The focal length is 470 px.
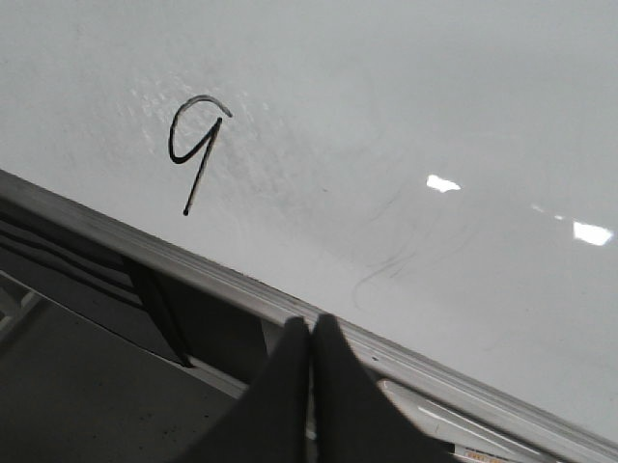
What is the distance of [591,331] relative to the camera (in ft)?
0.759

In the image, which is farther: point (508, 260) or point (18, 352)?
point (18, 352)

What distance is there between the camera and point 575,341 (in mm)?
235

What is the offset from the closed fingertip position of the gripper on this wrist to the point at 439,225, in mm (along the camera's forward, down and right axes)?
(132, -30, 66)

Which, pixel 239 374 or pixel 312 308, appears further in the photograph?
pixel 239 374

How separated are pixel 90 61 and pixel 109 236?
0.381 ft

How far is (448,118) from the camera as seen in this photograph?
240 mm

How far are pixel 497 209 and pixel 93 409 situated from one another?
3.542 feet

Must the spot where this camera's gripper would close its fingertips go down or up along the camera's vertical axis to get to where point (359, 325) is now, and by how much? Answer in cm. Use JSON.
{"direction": "down", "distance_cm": 2.8}

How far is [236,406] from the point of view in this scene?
77 millimetres

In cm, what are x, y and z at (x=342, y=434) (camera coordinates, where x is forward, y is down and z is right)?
(6.8, 3.1, 0.4)

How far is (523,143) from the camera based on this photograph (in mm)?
230

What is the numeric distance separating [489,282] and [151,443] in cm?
97.8

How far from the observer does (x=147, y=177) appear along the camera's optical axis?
31.0 centimetres

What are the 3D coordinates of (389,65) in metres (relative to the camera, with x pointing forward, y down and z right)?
(0.246, -0.081, 0.040)

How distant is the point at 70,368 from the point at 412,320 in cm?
108.0

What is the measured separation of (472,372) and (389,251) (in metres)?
0.078

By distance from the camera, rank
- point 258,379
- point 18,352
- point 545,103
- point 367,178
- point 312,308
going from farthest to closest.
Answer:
point 18,352 > point 312,308 > point 367,178 > point 545,103 > point 258,379

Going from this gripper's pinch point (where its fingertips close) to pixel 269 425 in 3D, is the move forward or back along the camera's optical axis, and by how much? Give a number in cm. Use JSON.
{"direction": "back", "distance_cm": 4.6}

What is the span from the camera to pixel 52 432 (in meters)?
1.021

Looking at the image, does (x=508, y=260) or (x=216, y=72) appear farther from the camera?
(x=216, y=72)

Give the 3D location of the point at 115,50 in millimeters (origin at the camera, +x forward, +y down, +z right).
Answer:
(305, -109, -126)

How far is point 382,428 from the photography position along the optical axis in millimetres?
70

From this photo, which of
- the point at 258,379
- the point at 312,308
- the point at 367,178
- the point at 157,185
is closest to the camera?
the point at 258,379

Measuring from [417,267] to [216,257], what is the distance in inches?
4.95

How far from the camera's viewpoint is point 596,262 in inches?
8.92

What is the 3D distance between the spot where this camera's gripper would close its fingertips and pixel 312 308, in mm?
166
